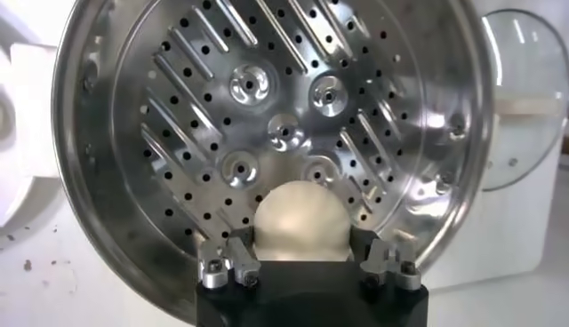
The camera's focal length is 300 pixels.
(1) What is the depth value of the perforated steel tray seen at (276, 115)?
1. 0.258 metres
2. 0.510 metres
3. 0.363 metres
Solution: 1
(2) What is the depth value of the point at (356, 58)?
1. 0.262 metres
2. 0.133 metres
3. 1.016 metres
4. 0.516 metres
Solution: 1
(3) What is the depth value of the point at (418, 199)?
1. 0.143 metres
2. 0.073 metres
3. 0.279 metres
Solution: 3
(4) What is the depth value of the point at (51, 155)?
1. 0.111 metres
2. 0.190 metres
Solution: 2
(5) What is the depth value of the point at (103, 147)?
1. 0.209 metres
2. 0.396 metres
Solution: 1
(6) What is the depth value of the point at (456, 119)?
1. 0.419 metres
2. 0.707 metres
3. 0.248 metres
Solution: 3
